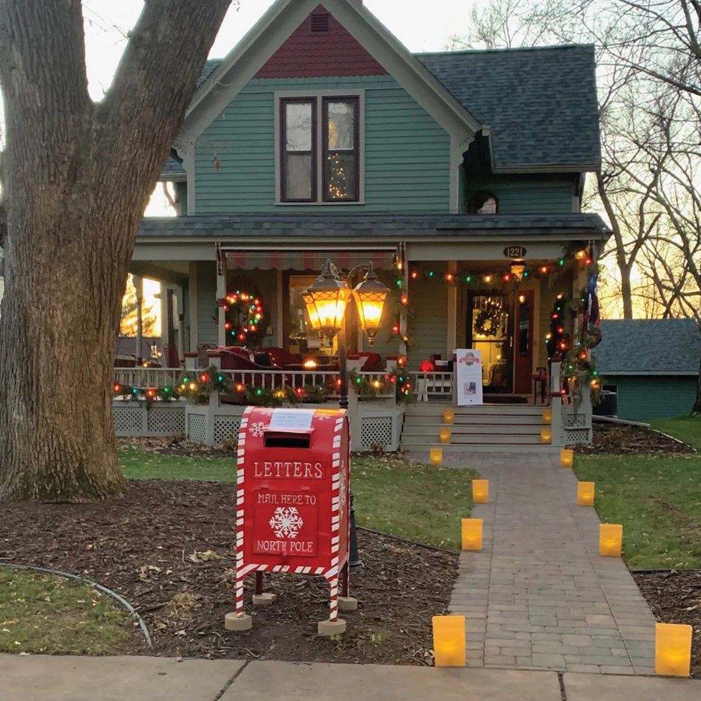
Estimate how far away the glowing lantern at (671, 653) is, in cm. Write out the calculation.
Opposite edges: (673, 623), (673, 676)
Physical size ≈ 29.3 cm
Size in pixels = 676 - 623 = 53 px
Focal length ≈ 700 px
Depth = focal length * physical size / size in pixels = 700 * 29.3 / 53 = 387.0 cm
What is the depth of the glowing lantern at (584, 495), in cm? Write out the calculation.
Opposite edges: (585, 481), (585, 506)
Physical size ≈ 29.2 cm
Size in pixels = 506 - 481 = 25 px
Depth = focal length * physical size / size in pixels = 700 * 29.2 / 25 = 817.6 cm
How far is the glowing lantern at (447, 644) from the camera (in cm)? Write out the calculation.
Opposite edges: (448, 615), (449, 667)
Physical size ≈ 29.2 cm
Size in pixels = sqrt((449 - 448)^2 + (667 - 615)^2) = 52 px
Depth = focal length * physical size / size in pixels = 700 * 29.2 / 52 = 393.1 cm
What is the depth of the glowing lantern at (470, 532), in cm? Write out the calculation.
Opposite edges: (472, 518), (472, 551)
Physical size ≈ 30.4 cm
Size in pixels = 551 - 518 = 33 px
Depth = focal length * physical size / size in pixels = 700 * 30.4 / 33 = 644.8 cm
